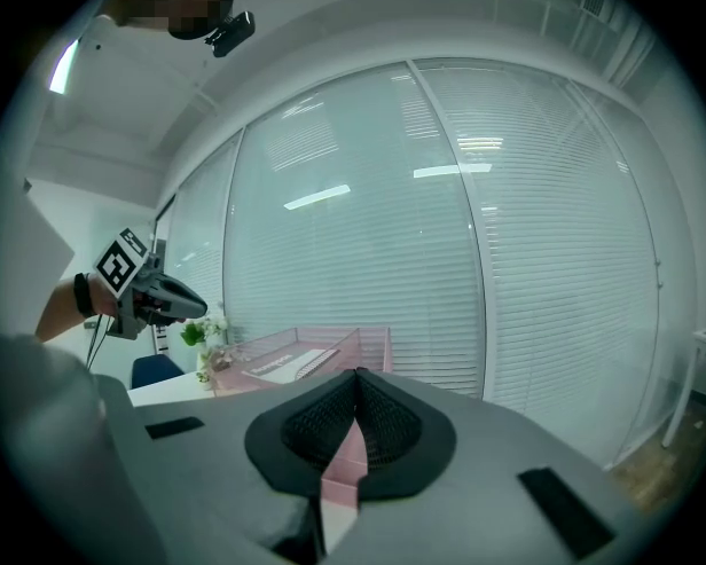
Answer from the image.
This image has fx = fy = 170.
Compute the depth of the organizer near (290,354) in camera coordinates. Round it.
About 42 centimeters.

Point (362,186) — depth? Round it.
About 55 centimeters.

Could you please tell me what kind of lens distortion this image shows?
Wide-angle fisheye distortion

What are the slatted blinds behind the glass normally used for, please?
Blocking light and giving privacy

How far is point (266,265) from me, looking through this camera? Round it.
About 67 centimeters.

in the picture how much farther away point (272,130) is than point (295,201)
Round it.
About 11 centimeters.

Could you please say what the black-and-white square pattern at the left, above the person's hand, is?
A fiducial marker

